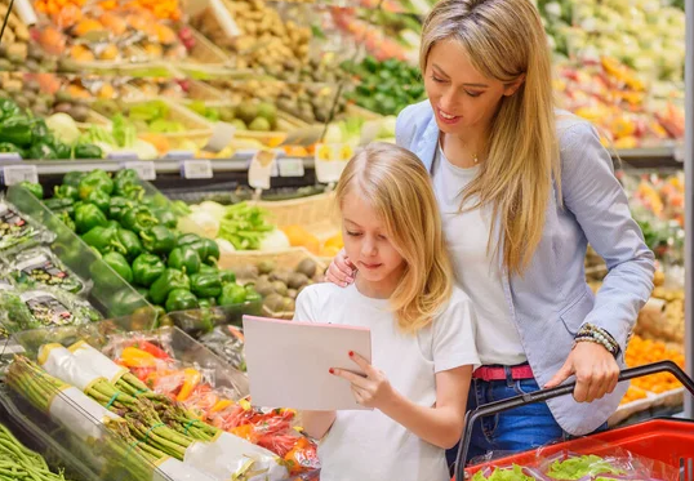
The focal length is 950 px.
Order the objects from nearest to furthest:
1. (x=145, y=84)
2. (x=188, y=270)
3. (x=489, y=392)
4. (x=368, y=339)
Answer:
(x=368, y=339)
(x=489, y=392)
(x=188, y=270)
(x=145, y=84)

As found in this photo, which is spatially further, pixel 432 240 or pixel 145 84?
pixel 145 84

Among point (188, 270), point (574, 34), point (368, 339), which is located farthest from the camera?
point (574, 34)

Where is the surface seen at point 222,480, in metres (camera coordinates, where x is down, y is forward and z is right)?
(0.68, 2.68, -0.35)

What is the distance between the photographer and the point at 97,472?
9.35ft

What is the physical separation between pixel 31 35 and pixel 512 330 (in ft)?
9.34

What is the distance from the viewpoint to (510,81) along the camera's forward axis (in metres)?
2.25

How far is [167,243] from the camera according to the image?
4.20m

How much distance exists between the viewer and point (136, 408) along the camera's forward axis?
3.00m

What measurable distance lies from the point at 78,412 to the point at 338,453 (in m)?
0.99

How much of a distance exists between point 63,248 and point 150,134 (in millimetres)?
1052

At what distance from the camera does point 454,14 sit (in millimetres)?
2221

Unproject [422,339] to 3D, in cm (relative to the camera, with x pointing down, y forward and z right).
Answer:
(24, 232, 18)

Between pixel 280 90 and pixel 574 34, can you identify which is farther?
pixel 574 34

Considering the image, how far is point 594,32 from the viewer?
6.56m

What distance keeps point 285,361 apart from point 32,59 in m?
2.79

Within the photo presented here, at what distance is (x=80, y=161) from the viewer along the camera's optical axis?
14.6 ft

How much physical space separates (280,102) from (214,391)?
2.31 metres

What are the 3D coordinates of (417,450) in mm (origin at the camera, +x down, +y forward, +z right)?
(509, 2297, 170)

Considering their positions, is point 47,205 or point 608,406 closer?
point 608,406

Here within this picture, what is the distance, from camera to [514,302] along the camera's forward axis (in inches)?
92.9

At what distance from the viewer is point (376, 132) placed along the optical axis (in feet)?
17.9

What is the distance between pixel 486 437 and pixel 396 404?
401mm
